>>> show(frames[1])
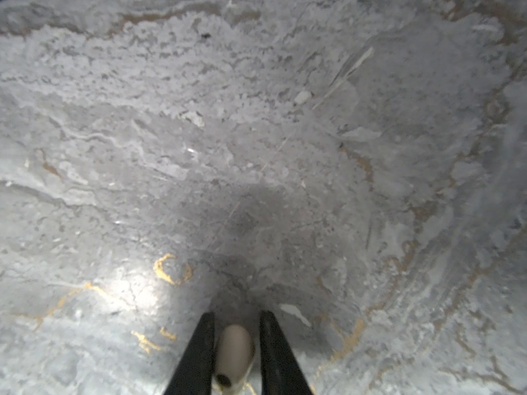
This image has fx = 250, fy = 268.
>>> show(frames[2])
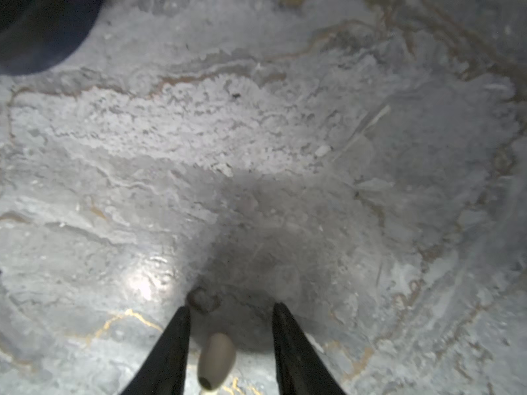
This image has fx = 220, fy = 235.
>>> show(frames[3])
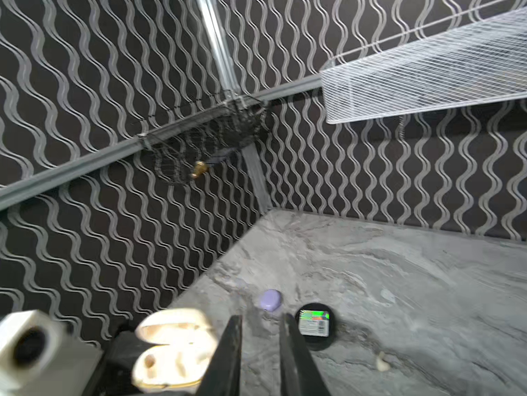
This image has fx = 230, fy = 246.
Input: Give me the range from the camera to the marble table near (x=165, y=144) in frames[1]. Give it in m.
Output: About 0.086 m.
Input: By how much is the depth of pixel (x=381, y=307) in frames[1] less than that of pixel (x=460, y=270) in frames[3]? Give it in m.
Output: 0.374 m.
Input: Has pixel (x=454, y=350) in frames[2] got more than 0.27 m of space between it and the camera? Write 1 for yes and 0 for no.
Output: 0
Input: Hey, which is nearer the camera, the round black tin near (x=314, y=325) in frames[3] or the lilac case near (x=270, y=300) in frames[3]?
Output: The round black tin.
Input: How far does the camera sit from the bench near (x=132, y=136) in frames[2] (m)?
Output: About 0.082 m.
